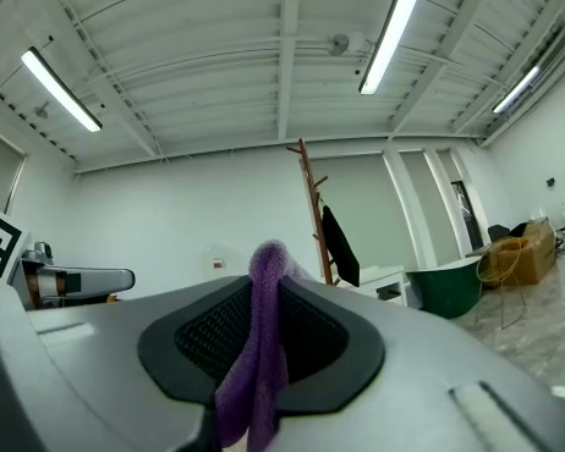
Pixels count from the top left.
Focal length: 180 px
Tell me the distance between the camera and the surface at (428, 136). About 2.75 m.
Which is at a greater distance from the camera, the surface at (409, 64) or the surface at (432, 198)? The surface at (432, 198).
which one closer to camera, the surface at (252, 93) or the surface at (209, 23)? The surface at (209, 23).
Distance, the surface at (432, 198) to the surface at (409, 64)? About 2.08 m.
